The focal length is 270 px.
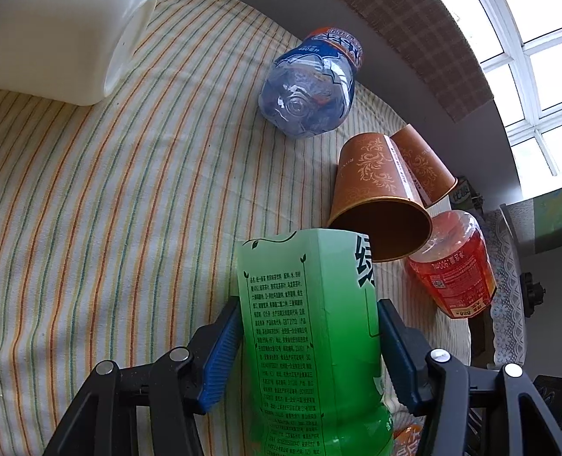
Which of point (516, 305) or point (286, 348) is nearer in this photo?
point (286, 348)

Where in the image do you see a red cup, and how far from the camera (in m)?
[454,264], 0.198 m

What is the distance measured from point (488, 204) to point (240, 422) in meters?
1.105

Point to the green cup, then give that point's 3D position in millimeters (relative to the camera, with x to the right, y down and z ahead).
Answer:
[315, 351], at (11, 41, 81)

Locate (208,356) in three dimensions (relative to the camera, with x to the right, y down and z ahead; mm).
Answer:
(-24, 41, 76)

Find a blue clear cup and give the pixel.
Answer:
(311,88)

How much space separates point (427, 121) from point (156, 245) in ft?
1.944

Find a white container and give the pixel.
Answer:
(55, 31)

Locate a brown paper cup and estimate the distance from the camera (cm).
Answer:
[375, 195], 14.4 cm

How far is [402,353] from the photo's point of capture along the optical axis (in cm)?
7.4

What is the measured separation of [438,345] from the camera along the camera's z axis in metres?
0.250

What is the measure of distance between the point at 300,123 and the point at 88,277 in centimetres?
15.2

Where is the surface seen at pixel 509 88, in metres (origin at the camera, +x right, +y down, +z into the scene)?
(1.347, -0.879, 0.992)

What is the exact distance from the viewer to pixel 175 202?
0.418ft

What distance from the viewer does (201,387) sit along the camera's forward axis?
0.218ft

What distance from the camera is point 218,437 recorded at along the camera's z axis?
99 millimetres

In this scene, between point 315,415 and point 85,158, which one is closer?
point 315,415

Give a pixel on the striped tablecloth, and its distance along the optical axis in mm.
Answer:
(89, 221), 97 mm

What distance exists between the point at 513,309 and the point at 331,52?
1.131 metres

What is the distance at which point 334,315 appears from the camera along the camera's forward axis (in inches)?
3.35

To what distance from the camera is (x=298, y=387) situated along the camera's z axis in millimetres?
79

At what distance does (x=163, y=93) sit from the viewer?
0.453ft

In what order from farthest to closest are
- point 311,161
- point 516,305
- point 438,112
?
point 516,305 → point 438,112 → point 311,161
